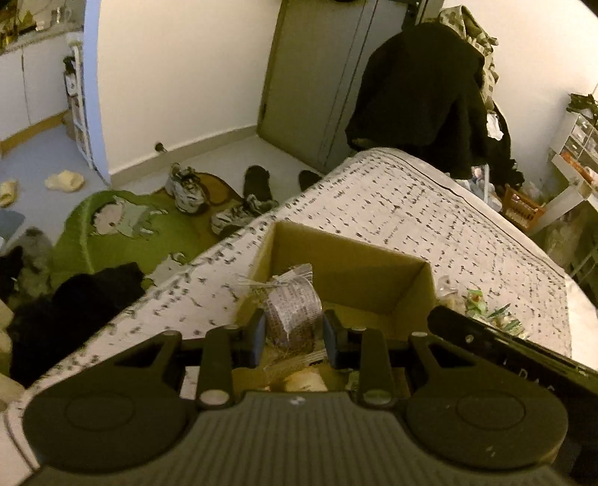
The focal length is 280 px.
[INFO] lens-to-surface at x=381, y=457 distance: 0.04 m
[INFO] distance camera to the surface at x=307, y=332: 0.14 m
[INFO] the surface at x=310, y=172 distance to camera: 1.44 m
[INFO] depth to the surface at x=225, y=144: 1.46 m
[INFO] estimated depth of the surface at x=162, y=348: 0.08 m
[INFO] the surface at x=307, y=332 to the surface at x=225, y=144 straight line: 1.51 m
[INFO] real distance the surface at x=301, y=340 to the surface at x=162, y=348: 0.08 m
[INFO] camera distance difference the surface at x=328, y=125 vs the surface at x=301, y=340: 1.17 m
